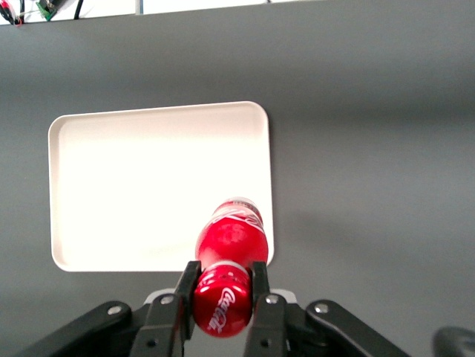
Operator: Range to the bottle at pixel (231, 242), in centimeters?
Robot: Around 15.1 centimeters
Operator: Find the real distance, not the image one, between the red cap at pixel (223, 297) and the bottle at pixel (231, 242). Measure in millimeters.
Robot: Around 41 millimeters
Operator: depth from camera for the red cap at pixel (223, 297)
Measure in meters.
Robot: Around 0.112 meters
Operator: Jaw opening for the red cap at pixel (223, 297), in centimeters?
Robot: Around 2.3 centimeters
